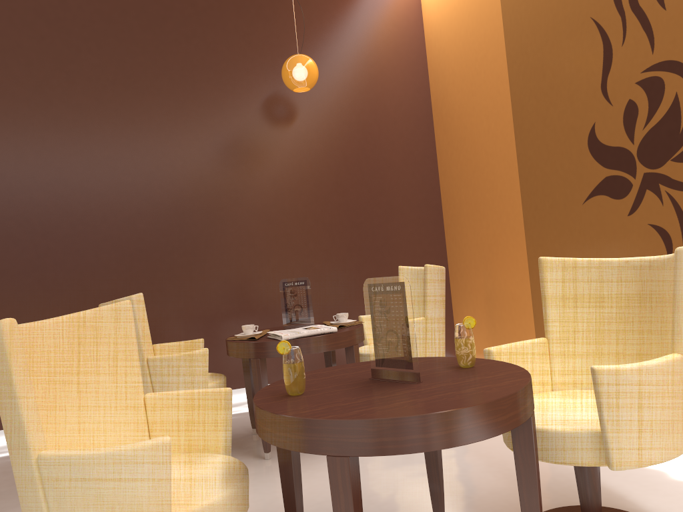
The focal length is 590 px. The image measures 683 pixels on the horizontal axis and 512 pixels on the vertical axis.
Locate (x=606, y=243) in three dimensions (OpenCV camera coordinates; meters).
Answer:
(1.43, -0.07, 3.18)

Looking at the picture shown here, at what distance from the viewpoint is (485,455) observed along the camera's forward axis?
10.2ft

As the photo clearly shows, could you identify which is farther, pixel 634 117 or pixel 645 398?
pixel 634 117

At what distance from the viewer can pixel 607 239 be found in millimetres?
3175

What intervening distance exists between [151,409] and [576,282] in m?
1.75

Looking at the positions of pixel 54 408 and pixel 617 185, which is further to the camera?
pixel 617 185

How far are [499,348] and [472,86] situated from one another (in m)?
2.86

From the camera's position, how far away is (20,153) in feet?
14.9

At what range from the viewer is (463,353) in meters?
1.98

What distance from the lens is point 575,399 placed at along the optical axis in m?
2.28

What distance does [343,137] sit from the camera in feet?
17.7

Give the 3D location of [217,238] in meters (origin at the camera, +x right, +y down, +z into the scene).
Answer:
(-1.07, -0.15, 5.07)

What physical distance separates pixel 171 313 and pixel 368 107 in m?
2.53

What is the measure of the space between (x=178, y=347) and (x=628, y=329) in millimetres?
2693

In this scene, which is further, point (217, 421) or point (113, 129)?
point (113, 129)

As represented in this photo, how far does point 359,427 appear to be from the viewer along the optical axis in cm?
148

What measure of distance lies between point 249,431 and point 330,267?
1.76 meters

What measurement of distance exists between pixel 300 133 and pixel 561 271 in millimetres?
3295

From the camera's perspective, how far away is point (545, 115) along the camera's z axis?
144 inches

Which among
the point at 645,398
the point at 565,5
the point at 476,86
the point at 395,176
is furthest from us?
the point at 395,176

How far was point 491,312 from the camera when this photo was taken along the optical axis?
15.4 feet

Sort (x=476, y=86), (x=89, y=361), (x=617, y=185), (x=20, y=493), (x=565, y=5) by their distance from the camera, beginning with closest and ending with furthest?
(x=20, y=493) < (x=89, y=361) < (x=617, y=185) < (x=565, y=5) < (x=476, y=86)

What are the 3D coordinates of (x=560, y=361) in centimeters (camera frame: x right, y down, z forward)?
(91, 44, 246)
